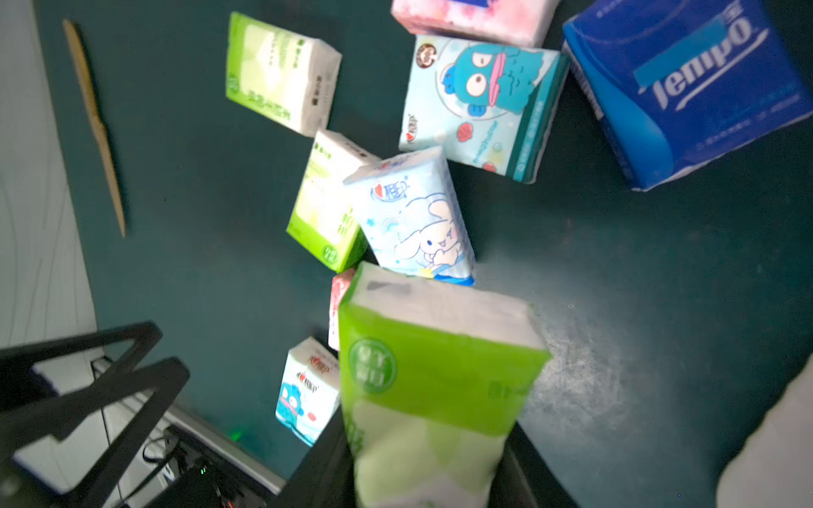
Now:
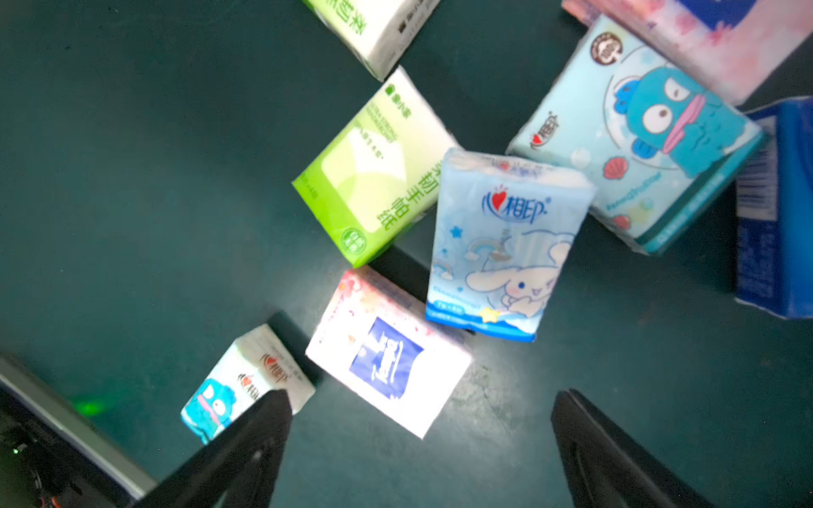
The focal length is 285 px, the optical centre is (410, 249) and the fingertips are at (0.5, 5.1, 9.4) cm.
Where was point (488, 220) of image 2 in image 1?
[381, 206]
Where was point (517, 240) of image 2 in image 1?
[406, 212]
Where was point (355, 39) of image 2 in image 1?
[289, 124]
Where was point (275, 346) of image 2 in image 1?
[319, 350]
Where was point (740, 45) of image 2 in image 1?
[509, 7]
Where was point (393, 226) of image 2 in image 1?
[348, 234]
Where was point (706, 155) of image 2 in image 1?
[522, 93]
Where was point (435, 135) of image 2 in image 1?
[350, 162]
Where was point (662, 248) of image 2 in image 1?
[527, 174]
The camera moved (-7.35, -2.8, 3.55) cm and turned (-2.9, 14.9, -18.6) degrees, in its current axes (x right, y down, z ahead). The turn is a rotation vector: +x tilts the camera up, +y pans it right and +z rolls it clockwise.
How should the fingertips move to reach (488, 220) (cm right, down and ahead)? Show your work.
Same point in image 1: (381, 206)
Lens distortion: small
With the camera's turn undone = (381, 206) rotated by (2.9, -14.9, 18.6) degrees = (322, 168)
Parallax in x = 322 - 488 = -166 px
Pixels from centre = 322 - 410 = -88 px
Depth = (focal length * move right - pixels from centre * move ahead) / parallax = (285 * (-7.35) - (-88) * 3.55) / (-166) = (-2094.75 - (-312.4)) / (-166) = -1782.35 / (-166) = 10.7 cm
Right of the camera = (x - centre x) * depth / focal length = (488 - 410) * 10.7 / 285 = 2.9 cm
Down from the camera = (y - centre y) * depth / focal length = (220 - 249) * 10.7 / 285 = -1.1 cm
Offset = (right, down, depth) - fingertips = (2.9, -1.1, 10.7) - (0.5, 5.1, 9.4) = (2.4, -6.2, 1.3) cm
If I closed now, would that point be between the fingertips? no
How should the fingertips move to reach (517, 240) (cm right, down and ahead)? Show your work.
Same point in image 1: (406, 212)
Lens distortion: small
With the camera's turn undone = (406, 212) rotated by (2.9, -14.9, 18.6) degrees = (346, 184)
Parallax in x = 346 - 517 = -171 px
Pixels from centre = 346 - 410 = -64 px
Depth = (focal length * move right - pixels from centre * move ahead) / parallax = (285 * (-7.35) - (-64) * 3.55) / (-171) = (-2094.75 - (-227.2)) / (-171) = -1867.55 / (-171) = 10.9 cm
Right of the camera = (x - centre x) * depth / focal length = (517 - 410) * 10.9 / 285 = 4.1 cm
Down from the camera = (y - centre y) * depth / focal length = (240 - 249) * 10.9 / 285 = -0.3 cm
Offset = (right, down, depth) - fingertips = (4.1, -0.3, 10.9) - (0.5, 5.1, 9.4) = (3.6, -5.4, 1.5) cm
If I closed now, would that point be between the fingertips? no
